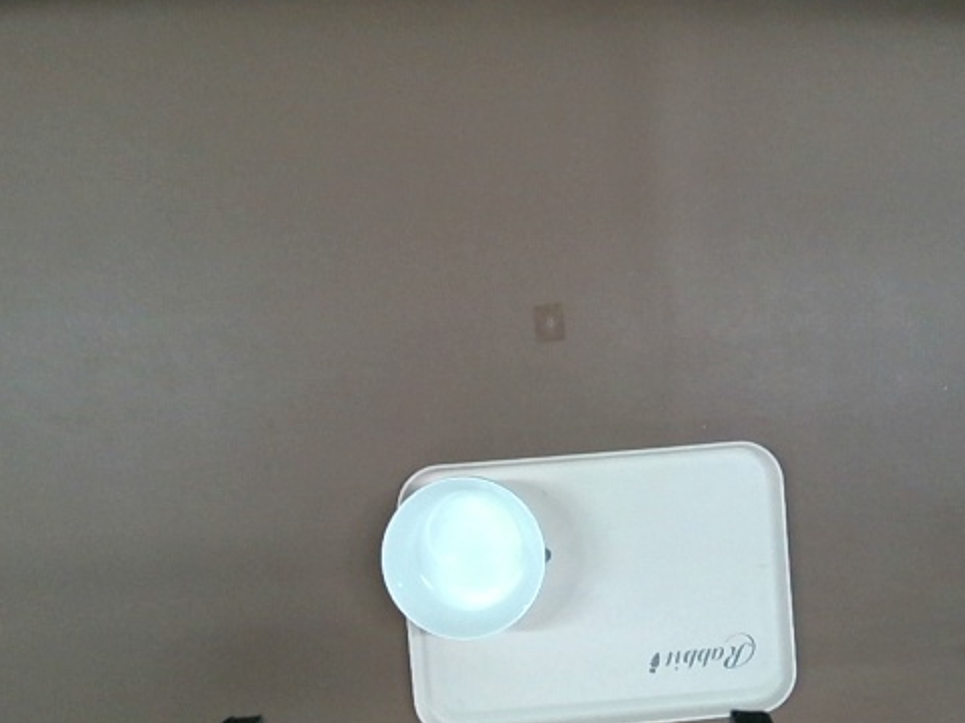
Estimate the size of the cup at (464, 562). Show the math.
Physical span ≈ 12.0 cm
Opposite edges: (464, 476), (464, 639)
Span in the image = 639 − 476 = 163 px
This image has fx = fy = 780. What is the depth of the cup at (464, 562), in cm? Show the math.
Distance from the camera = focal length × physical span ÷ span in the image = 780 × 12.0 ÷ 163 = 57.4 cm
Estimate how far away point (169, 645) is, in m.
0.618
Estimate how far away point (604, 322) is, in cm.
62.2
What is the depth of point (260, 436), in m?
0.617
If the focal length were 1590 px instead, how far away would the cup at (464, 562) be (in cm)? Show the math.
Distance from the camera = focal length × physical span ÷ span in the image = 1590 × 12.0 ÷ 163 = 117.1 cm
